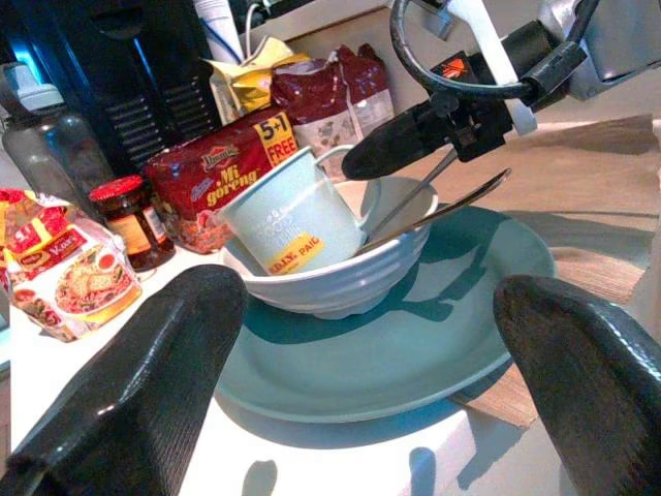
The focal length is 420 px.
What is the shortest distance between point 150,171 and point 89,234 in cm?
9.9

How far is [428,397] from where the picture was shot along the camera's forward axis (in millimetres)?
192

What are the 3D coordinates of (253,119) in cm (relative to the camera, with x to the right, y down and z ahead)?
(-10.3, -16.0, 52.4)

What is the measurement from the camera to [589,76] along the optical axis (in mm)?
223

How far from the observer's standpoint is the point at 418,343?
0.828 ft

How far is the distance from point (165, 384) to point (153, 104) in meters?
0.656

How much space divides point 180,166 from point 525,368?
0.444 m

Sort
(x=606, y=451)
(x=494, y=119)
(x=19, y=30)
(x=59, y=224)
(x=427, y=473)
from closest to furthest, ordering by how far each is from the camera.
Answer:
(x=606, y=451) < (x=427, y=473) < (x=494, y=119) < (x=59, y=224) < (x=19, y=30)

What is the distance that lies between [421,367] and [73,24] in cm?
62.1

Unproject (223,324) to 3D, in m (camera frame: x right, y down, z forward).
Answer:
(-0.024, 0.017, 0.089)

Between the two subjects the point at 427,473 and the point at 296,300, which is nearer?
the point at 427,473

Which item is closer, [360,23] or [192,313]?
[192,313]

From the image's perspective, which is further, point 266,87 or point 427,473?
point 266,87

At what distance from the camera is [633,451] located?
0.199ft

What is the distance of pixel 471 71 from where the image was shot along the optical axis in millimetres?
233

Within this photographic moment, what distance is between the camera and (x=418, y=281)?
1.005ft

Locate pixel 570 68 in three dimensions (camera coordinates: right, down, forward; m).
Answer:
(0.113, -0.086, 0.201)

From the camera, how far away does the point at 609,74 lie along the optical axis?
21.9 cm

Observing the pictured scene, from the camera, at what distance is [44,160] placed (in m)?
0.479

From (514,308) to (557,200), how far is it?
0.313 metres

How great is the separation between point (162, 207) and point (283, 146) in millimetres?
165

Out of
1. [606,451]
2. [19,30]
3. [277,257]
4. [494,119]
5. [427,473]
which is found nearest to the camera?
[606,451]

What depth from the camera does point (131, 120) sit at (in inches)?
23.98
